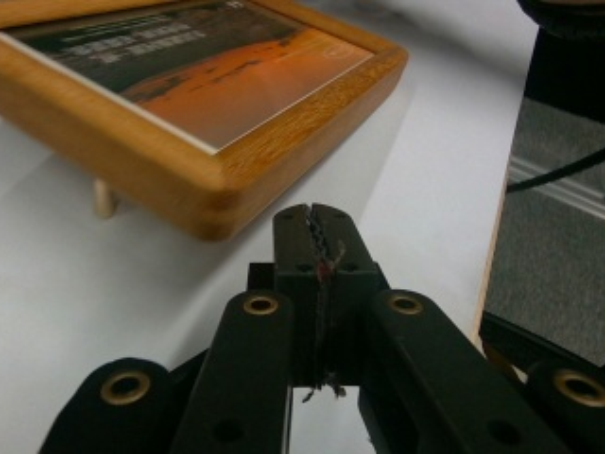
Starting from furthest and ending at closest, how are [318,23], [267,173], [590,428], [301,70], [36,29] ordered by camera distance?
[318,23], [301,70], [36,29], [267,173], [590,428]

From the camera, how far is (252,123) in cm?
13.1

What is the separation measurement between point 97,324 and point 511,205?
45.25 inches

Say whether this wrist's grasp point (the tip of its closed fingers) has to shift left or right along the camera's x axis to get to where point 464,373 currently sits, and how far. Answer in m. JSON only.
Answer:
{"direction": "right", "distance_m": 0.022}

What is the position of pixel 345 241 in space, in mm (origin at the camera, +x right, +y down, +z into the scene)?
(9, 3, 90)

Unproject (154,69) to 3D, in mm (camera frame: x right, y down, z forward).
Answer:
(-52, -56, 141)

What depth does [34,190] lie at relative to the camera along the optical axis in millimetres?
160

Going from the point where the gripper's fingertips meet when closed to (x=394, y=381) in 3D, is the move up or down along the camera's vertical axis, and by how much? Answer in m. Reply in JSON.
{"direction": "down", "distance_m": 0.022}

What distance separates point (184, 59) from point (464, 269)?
0.137 metres

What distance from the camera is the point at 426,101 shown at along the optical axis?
9.10 inches

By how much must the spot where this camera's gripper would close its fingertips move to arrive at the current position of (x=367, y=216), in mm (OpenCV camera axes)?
(26, -6, 65)

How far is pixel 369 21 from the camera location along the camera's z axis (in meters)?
0.273

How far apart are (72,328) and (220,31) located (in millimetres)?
140

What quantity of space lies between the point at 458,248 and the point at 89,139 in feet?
0.470

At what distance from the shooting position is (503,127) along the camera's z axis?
22.5 cm

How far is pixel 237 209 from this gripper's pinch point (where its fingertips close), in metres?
0.020

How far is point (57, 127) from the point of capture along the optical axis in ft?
0.379

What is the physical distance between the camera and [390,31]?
0.886 feet

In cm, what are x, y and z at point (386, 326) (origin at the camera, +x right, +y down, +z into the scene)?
(1.4, 1.6, 6.9)

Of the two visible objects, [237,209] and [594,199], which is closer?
[237,209]

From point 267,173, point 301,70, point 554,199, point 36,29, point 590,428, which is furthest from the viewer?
point 554,199

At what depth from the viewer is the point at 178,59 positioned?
15.2 cm

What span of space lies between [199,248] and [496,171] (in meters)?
0.146

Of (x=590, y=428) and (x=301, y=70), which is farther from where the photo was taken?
(x=301, y=70)

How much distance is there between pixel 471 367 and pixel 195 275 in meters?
0.109

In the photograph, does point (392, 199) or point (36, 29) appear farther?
point (392, 199)

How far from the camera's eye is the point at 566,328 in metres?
0.907
